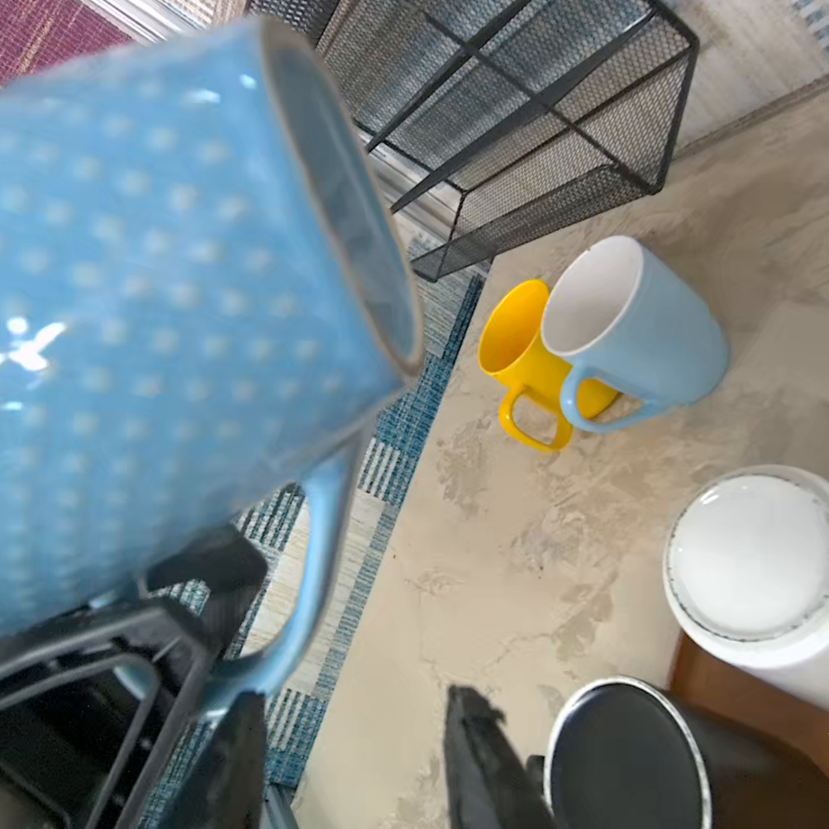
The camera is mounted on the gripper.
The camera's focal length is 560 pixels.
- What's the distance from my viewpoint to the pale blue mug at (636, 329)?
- about 341 millimetres
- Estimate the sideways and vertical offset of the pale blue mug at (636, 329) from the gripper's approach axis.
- right 175 millimetres, then down 27 millimetres
